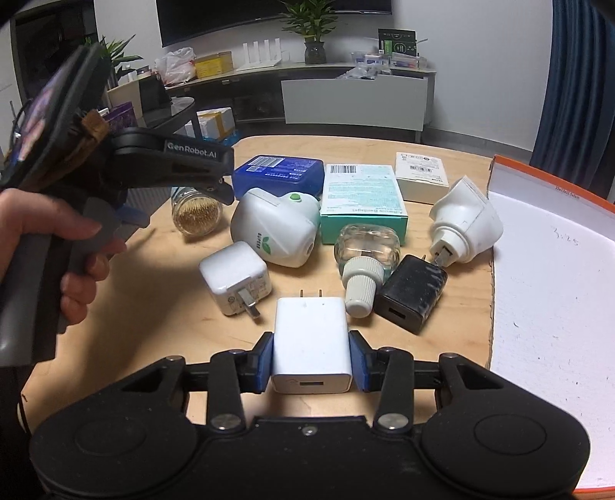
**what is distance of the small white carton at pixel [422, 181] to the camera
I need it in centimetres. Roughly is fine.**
27cm

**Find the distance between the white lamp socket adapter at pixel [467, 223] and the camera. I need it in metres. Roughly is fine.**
0.19m

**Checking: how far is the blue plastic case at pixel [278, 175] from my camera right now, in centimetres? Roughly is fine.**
28cm

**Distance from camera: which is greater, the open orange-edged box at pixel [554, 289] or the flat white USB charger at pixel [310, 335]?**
The open orange-edged box

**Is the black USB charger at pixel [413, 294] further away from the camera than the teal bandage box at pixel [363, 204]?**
No

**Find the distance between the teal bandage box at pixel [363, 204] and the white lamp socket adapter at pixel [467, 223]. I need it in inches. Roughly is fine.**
3in

